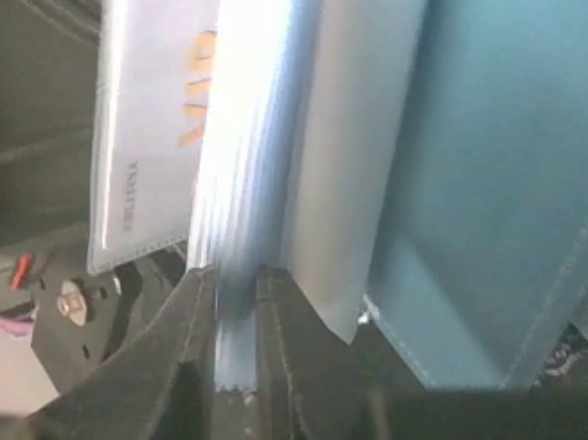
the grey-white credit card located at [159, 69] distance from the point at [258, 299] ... 5 cm
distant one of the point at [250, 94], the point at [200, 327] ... the point at [250, 94]
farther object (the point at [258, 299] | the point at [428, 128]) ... the point at [428, 128]
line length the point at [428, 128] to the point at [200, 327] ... 8 cm
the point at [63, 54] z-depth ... 16 cm
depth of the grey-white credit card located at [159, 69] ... 15 cm
